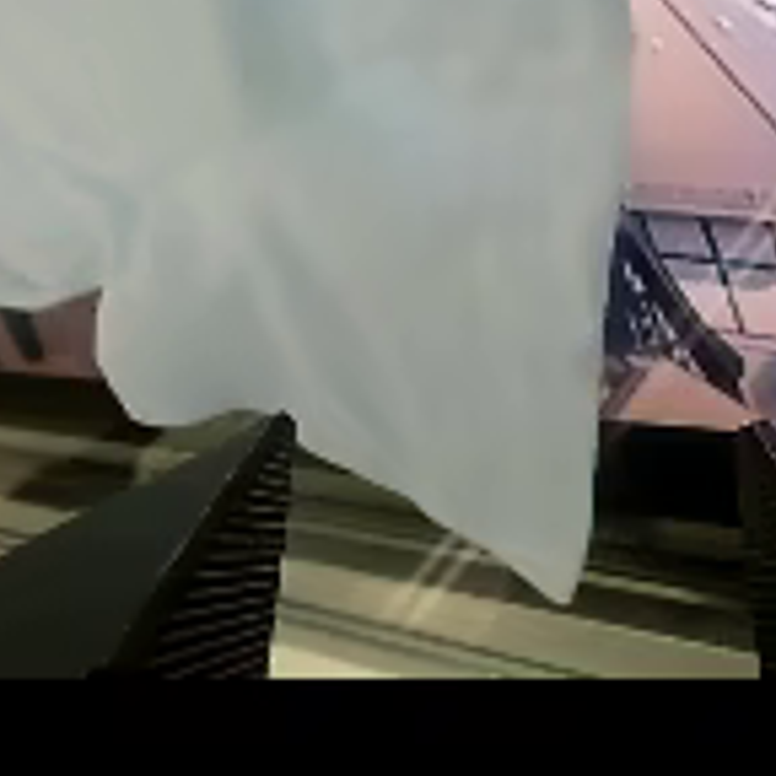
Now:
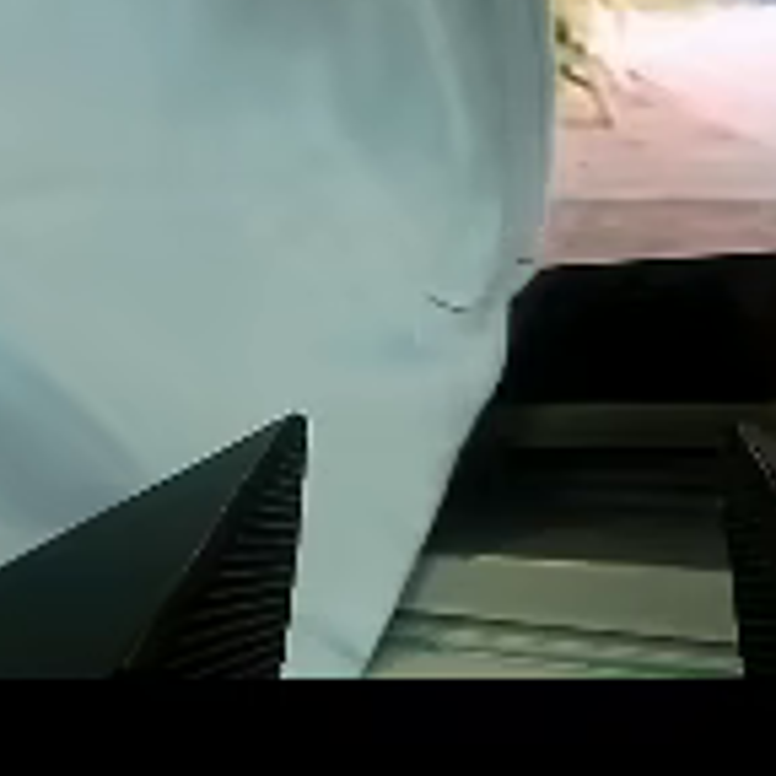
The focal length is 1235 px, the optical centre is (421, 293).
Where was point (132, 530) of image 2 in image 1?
on the gripper
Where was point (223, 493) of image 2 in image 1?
on the gripper
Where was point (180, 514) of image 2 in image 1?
on the gripper
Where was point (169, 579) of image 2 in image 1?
on the gripper
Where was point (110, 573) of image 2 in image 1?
on the gripper
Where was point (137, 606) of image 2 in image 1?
on the gripper
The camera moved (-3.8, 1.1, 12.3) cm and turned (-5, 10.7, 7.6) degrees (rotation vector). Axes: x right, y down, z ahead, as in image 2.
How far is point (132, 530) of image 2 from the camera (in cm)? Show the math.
Same point in image 1: it moves with the camera, so can't triangulate
Depth ≈ 13.3 cm
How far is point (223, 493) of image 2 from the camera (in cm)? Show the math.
Same point in image 1: it moves with the camera, so can't triangulate
Depth ≈ 14.3 cm
